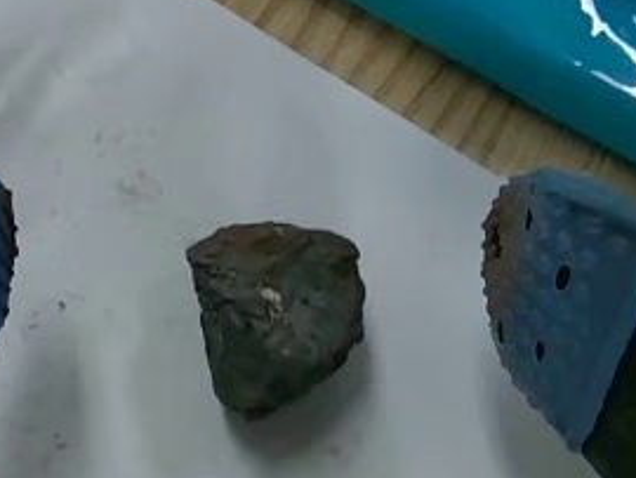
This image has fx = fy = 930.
1. How far is the dark grey mineral at 276,311 to point 234,102?
A) 22 millimeters
B) 38 millimeters
B
2. What's the distance to point 611,107 from the camera position?
A) 144 millimeters
B) 78 millimeters
A
3. Does the gap between the lens and the dark grey mineral at 276,311 exceed 170 millimeters?
A) No
B) Yes
A
4. Is point 90,297 out past 200 millimeters from the camera?
A) No
B) Yes
A
5. Estimate the distance between the camera and point 64,356.
A) 69 millimeters
B) 452 millimeters
C) 241 millimeters
D) 129 millimeters
D
6. How much distance separates the camera from point 373,476?
A) 132 millimeters
B) 205 millimeters
A
7. What distance is there between point 373,476 and point 64,356?
A) 66 millimeters
B) 46 millimeters
B
8. depth of point 234,102
A) 145 millimeters
B) 83 millimeters
C) 251 millimeters
D) 436 millimeters
A
